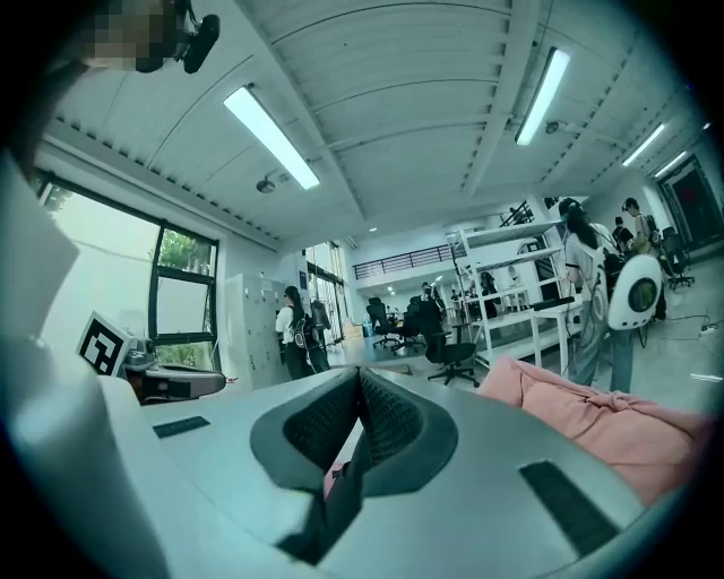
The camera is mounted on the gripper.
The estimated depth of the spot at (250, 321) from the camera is 1.99 m.
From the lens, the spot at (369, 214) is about 2.91 m away.
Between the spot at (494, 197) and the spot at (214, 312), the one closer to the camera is the spot at (214, 312).
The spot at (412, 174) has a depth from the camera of 2.14 m.
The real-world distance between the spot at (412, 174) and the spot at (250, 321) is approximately 3.01 m.
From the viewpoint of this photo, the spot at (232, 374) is 1.90 m away.
